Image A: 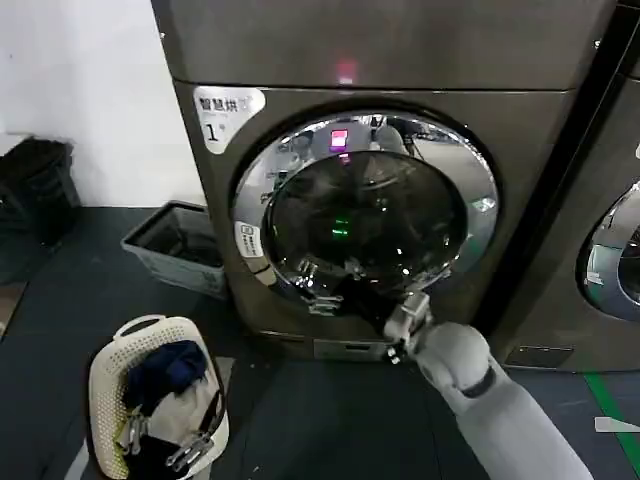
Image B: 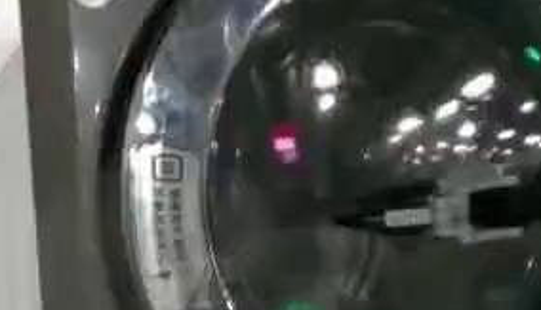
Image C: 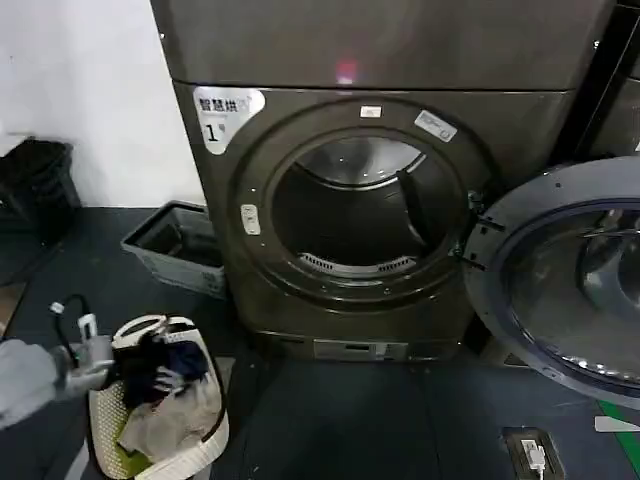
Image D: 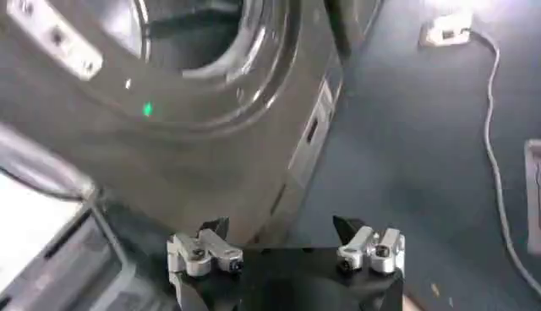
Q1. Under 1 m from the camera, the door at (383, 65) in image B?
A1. Yes.

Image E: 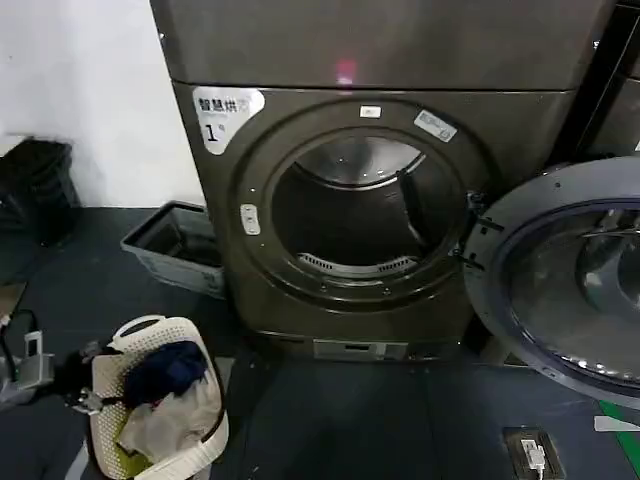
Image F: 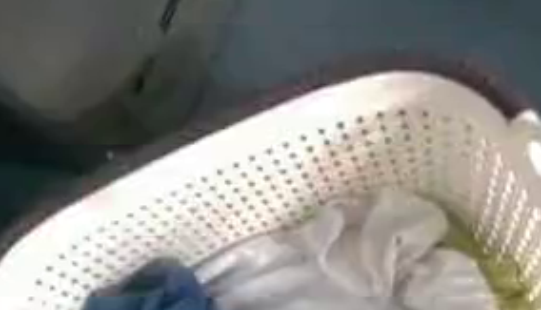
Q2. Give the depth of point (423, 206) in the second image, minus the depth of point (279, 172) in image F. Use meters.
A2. -0.091 m.

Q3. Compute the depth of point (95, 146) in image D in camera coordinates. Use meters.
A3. Approx. 0.331 m.

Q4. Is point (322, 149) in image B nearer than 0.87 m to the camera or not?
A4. Yes.

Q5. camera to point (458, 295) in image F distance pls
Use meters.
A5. Approx. 0.497 m.

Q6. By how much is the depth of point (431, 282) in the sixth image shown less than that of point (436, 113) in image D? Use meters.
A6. 0.191 m.

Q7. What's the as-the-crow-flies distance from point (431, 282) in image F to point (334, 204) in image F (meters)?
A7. Approx. 0.102 m.

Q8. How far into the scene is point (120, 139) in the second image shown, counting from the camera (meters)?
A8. Approx. 0.531 m.

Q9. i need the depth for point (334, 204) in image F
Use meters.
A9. Approx. 0.553 m.

